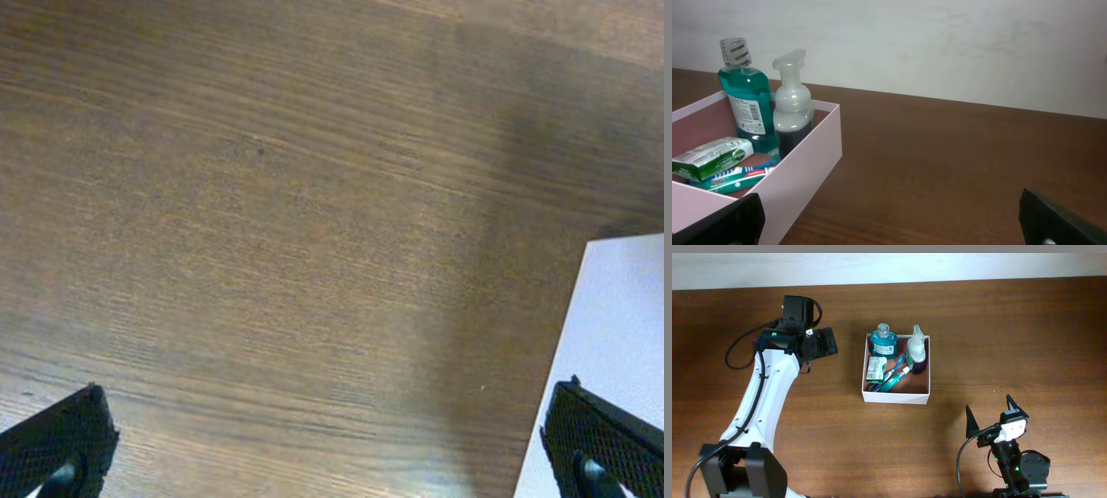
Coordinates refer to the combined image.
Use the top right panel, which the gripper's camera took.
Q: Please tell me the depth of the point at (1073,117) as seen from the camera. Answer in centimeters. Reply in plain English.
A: Relative to the camera, the point at (1073,117) sits at a depth of 56.5 cm.
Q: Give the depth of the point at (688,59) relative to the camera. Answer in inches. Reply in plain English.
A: From the viewpoint of this photo, the point at (688,59) is 27.6 in away.
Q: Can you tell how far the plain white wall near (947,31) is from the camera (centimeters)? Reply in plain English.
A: The estimated depth of the plain white wall near (947,31) from the camera is 54.3 cm.
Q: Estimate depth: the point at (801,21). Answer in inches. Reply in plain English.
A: The camera sees the point at (801,21) at a depth of 23.2 in.
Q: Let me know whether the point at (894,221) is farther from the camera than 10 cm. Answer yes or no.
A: Yes.
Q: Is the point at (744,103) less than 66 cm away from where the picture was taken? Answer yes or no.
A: Yes.
